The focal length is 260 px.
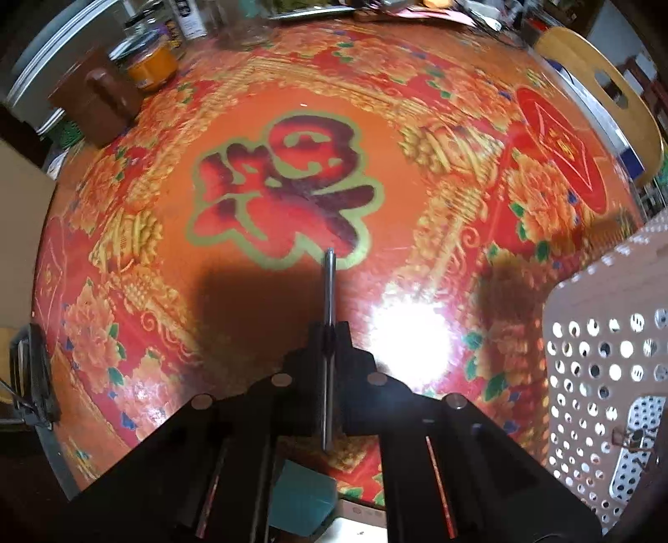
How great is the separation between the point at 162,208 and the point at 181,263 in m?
0.05

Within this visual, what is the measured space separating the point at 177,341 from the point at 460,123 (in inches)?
10.87

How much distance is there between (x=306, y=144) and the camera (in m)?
0.17

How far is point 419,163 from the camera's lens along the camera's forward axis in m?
0.17

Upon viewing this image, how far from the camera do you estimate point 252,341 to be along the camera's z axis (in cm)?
14.2

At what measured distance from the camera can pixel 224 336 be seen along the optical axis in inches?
5.63

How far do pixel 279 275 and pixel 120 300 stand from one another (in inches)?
5.31

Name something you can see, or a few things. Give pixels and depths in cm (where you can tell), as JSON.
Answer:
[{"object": "thin metal rod", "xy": [329, 288], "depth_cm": 14.4}, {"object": "counter", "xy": [439, 125], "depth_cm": 17.5}, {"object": "orange-filled jar", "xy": [153, 63]}]

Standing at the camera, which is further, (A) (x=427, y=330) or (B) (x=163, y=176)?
(B) (x=163, y=176)

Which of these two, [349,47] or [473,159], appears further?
[349,47]

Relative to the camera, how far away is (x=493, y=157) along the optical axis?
0.17 m

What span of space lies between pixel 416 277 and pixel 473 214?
64 mm

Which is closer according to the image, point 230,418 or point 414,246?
point 230,418

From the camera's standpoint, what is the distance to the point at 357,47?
0.686 ft

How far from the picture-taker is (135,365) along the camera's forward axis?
13.9 centimetres

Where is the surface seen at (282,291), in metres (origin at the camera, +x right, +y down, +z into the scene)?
(-0.026, 0.017, 0.148)

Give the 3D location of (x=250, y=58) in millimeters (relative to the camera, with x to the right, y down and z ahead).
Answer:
(-87, -232, 213)

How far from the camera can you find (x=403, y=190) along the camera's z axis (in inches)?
6.32
